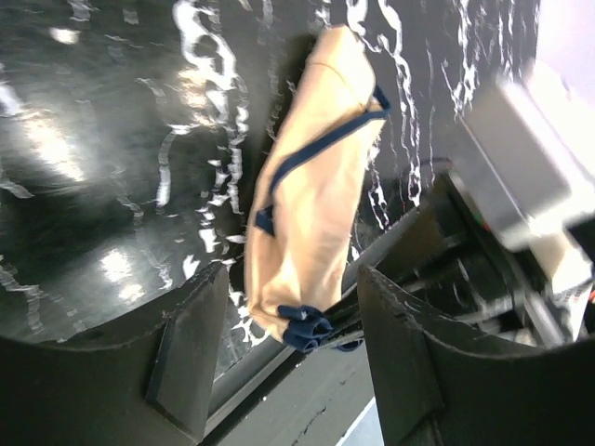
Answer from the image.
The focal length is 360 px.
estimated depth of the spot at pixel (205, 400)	11.5 cm
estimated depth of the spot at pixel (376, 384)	11.8 cm
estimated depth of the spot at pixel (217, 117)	19.3 cm
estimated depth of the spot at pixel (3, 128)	13.2 cm
